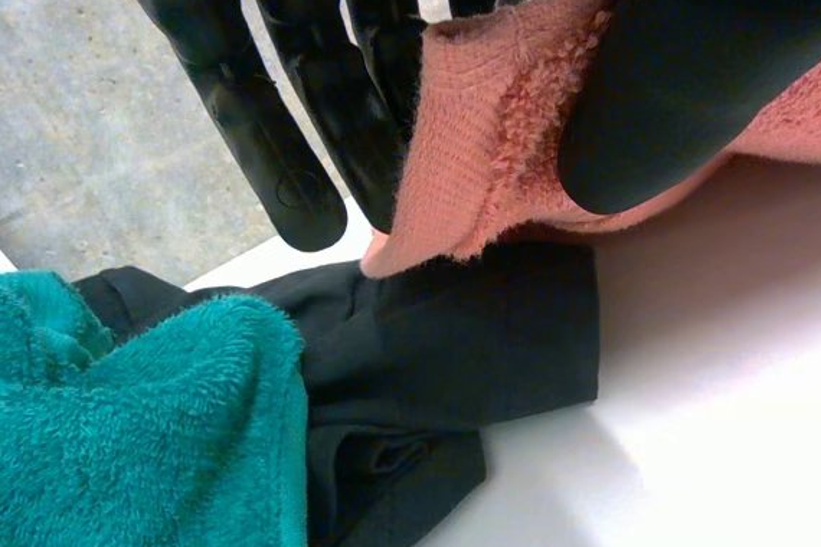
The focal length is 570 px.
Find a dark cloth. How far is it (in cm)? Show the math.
Position in the image: (471, 351)
Endpoints: (309, 428), (597, 368)
Apparent size = √((597 − 309)² + (428 − 368)²) = 294 px
True size ≈ 9.7 cm
Distance from the camera = focal length × true size ÷ apparent size = 570 × 9.7 ÷ 294 = 18.8 cm
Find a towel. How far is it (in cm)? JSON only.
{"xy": [154, 452], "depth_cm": 14.4}
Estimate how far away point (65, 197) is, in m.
0.533
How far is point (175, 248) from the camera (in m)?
0.577
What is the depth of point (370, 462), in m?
0.177
